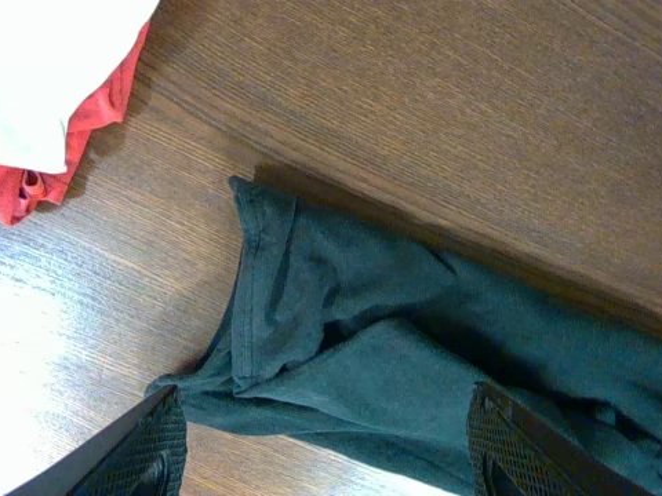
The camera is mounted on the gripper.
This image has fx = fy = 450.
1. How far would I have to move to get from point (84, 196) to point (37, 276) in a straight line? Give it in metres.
0.067
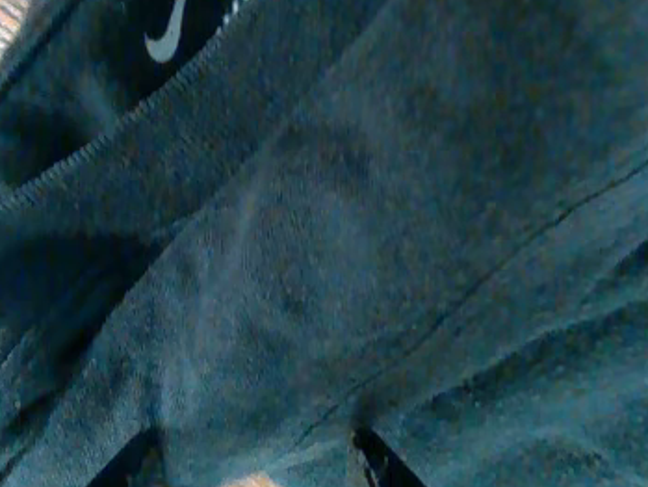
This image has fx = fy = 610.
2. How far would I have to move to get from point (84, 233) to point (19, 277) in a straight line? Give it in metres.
0.015
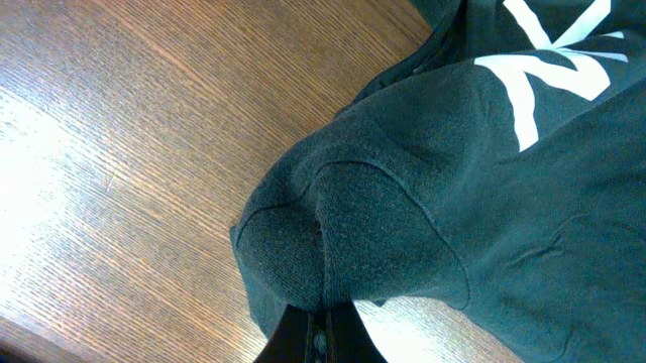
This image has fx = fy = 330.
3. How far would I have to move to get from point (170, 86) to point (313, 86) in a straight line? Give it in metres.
0.089
